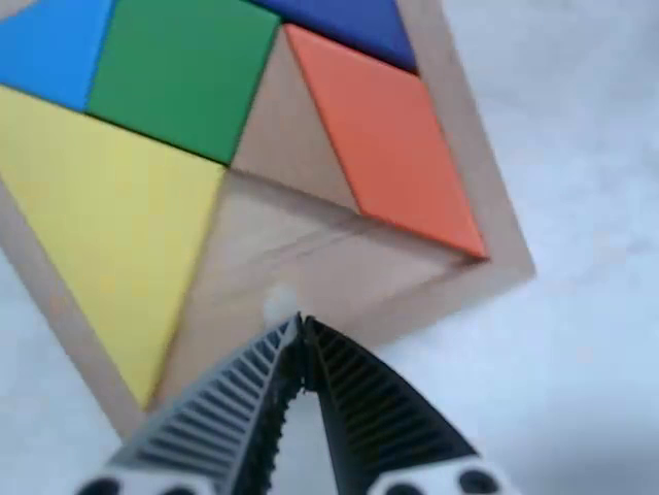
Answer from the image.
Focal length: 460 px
Compute the depth of the square wooden tray seen at (471, 156) in camera coordinates. I need it in centimeters. Number only.
=> 12
From the viewpoint of this shot, is the spot at (191, 269) under 19 cm away?
=> Yes
Who is nearer to the camera, the spot at (616, 170) or the spot at (117, 471)?
=> spot at (117, 471)
